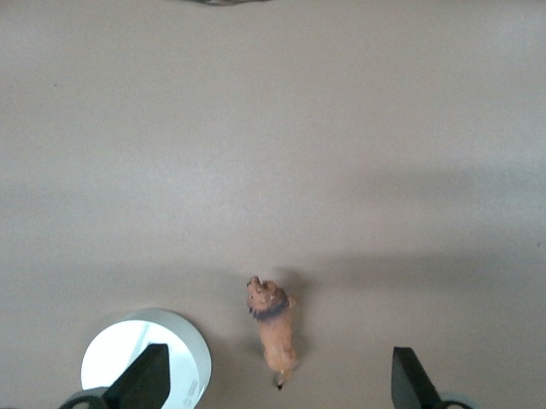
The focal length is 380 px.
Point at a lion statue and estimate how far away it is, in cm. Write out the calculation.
Position in the image: (273, 324)
Edges: (258, 335), (292, 324)
Size in the image = sqrt((292 - 258)**2 + (335 - 324)**2) = 36 px
Real size ~ 3.1 cm
Distance from the camera = focal length * real size / size in the image = 380 * 3.1 / 36 = 32.7 cm
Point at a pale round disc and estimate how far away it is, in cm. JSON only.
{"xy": [116, 353], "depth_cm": 35.9}
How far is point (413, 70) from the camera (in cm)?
35.6
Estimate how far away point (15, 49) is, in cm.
37.5
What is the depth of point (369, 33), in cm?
35.5
